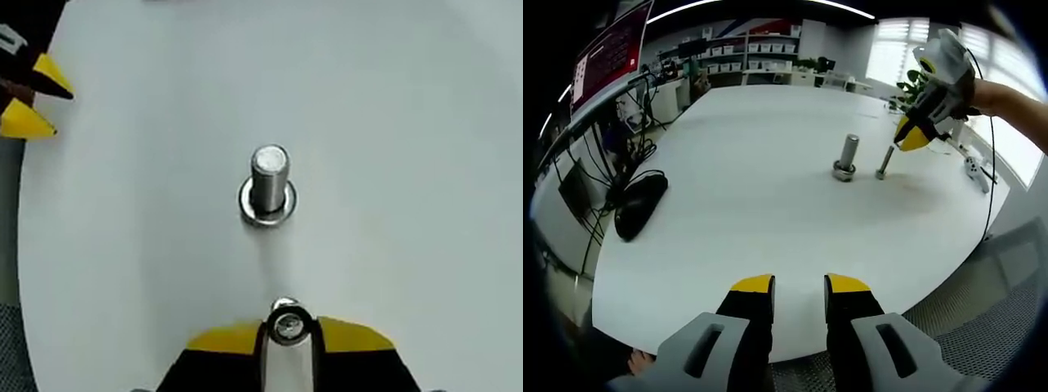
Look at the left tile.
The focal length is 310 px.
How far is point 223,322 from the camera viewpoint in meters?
0.19

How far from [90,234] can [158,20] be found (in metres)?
0.25

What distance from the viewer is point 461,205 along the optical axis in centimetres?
21.6

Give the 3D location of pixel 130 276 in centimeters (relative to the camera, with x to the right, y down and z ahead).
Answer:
(-9.0, 5.6, 19.6)

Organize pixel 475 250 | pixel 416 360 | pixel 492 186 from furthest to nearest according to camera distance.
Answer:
pixel 492 186
pixel 475 250
pixel 416 360

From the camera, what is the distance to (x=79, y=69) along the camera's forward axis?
275mm

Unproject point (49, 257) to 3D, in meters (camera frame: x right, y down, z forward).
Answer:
(-0.164, 0.049, 0.199)

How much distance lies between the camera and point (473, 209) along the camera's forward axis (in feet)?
0.70

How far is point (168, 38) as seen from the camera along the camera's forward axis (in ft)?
0.94

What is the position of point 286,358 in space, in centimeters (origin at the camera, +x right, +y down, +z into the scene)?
(1.4, 10.2, 17.7)

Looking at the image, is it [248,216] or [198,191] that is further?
[198,191]

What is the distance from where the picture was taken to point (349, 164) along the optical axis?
0.752 ft

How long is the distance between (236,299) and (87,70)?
0.887 ft

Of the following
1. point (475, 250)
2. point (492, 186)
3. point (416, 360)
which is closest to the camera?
point (416, 360)

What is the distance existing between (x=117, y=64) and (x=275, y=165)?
0.749 feet

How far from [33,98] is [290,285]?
0.32 m

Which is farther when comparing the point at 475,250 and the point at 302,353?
the point at 475,250

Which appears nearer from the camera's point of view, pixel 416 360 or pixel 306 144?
pixel 416 360

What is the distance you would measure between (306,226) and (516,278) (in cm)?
18.9

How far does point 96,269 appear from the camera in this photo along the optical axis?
19.7cm

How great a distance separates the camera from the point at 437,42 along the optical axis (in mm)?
294

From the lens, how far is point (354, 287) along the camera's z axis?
0.20m

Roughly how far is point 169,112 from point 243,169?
0.275 feet
